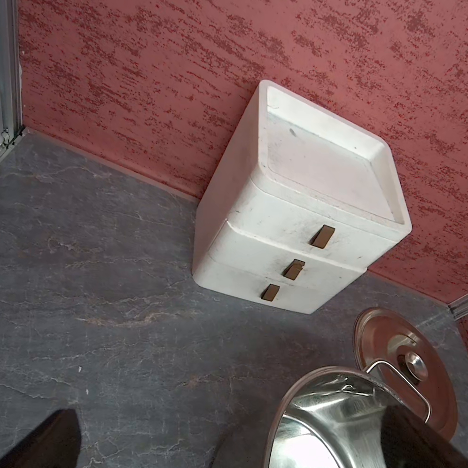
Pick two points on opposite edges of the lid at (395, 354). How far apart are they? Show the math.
Actual span ≈ 26.3 cm
Edges: (356, 322), (456, 405)
Apparent span = √((456 - 356)² + (405 - 322)²) = 130 px
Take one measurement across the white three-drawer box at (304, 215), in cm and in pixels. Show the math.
Actual span ≈ 33.4 cm
Edges: (261, 302), (351, 123)
Apparent span = √((351 - 261)² + (302 - 123)²) = 200 px
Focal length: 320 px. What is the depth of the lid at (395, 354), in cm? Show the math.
Depth = focal length · actual span / apparent span = 320 · 26.3 / 130 = 64.7 cm
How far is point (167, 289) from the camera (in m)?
0.535
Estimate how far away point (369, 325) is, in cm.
69.4
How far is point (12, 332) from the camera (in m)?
0.404
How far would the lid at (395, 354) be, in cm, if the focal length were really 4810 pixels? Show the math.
Depth = focal length · actual span / apparent span = 4810 · 26.3 / 130 = 973.1 cm
